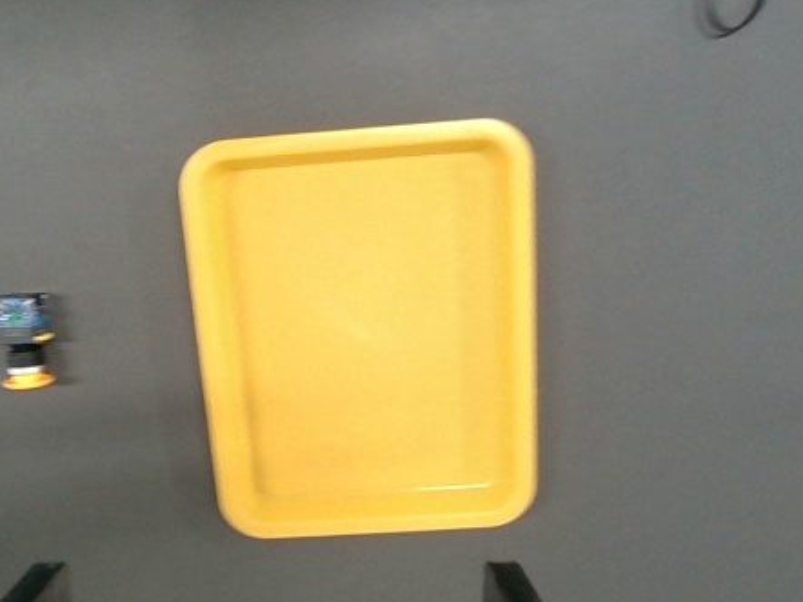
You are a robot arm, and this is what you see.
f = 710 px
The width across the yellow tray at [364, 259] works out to 26.5 centimetres.
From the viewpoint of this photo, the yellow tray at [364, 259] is 57.3 centimetres away.
